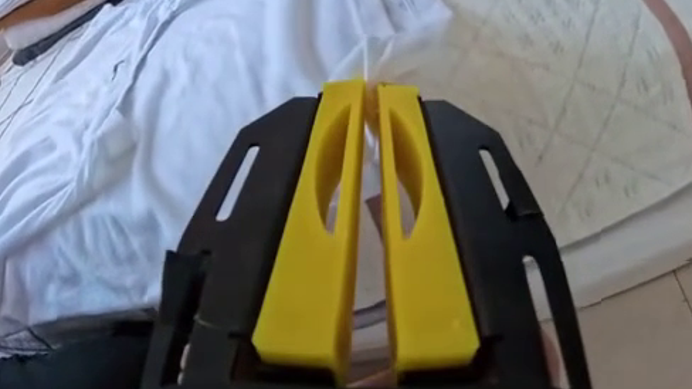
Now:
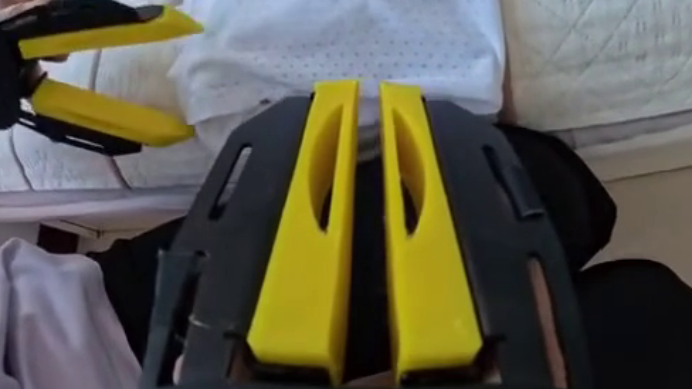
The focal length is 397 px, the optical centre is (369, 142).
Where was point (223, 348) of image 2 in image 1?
on the gripper
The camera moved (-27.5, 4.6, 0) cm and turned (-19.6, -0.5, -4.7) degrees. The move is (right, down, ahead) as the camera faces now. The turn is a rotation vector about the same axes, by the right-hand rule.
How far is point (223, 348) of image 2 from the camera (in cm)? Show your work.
In image 1: it moves with the camera, so can't triangulate
Depth ≈ 5.9 cm
